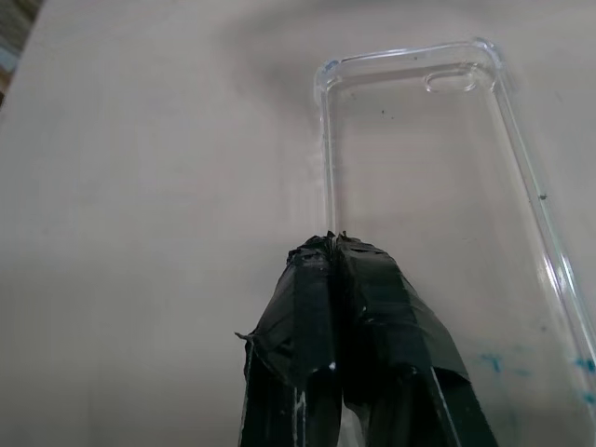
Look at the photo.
Q: What's the depth to the spot at <313, 281> (inches)? Format: JSON
A: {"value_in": 2.8}
Q: From the viewpoint of this shot, is the spot at <318, 264> under 4.9 inches away? Format: JSON
A: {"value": true}
Q: closer one? the spot at <370, 320> / the spot at <491, 209>
Format: JSON
A: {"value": "spot at <370, 320>"}
Q: The spot at <251, 347> is how far from the camera (inches)? Format: JSON
A: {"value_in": 2.4}
Q: What's the camera depth reading for the spot at <443, 329> (inches)? Format: JSON
A: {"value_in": 2.6}
Q: Report the depth value at the spot at <377, 300>. In inches, please. Format: JSON
A: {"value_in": 2.5}
Q: What is the distance between the spot at <491, 209> and the spot at <313, 281>, measured point to point (inches)? Format: JSON
A: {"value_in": 3.1}
